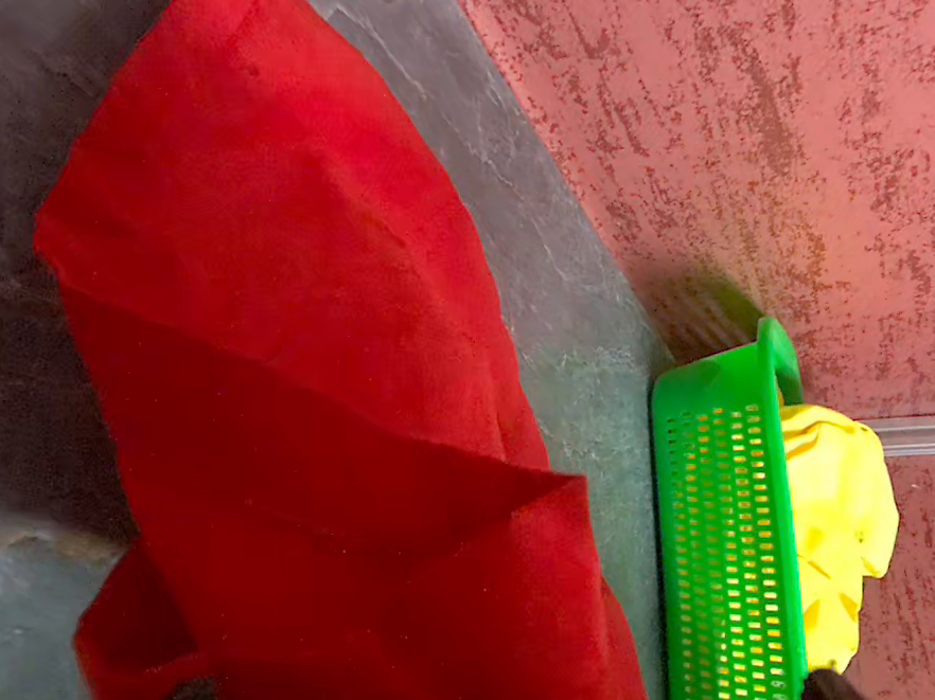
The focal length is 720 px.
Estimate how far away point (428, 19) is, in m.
0.313
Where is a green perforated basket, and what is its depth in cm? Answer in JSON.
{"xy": [723, 489], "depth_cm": 50.3}
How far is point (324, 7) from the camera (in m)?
0.246
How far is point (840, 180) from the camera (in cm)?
46.7
